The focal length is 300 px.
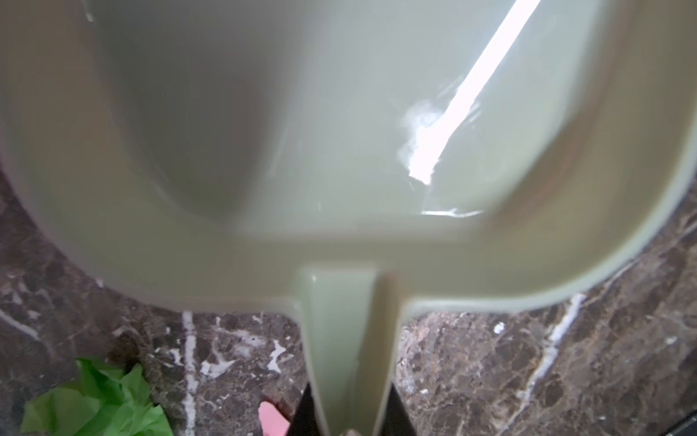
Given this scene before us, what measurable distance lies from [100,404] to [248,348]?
0.256 ft

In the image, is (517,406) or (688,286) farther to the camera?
(517,406)

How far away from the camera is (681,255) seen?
0.112 meters

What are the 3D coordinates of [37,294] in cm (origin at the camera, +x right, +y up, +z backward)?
(-16.5, -3.8, -15.6)

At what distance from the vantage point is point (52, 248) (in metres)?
0.145

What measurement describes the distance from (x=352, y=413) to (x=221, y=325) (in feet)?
0.329

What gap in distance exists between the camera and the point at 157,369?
0.537ft

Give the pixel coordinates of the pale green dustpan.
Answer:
(348,108)

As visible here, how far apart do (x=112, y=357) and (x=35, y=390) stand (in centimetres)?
7.1

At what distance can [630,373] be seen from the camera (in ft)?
0.430

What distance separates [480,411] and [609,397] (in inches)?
2.30

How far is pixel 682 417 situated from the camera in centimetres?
13.5

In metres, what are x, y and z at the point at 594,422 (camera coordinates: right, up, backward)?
(0.121, -0.094, -0.142)

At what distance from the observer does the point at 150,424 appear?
6.61 inches

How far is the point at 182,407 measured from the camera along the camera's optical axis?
17.2cm

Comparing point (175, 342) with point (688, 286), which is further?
point (175, 342)

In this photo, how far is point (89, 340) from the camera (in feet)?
0.534
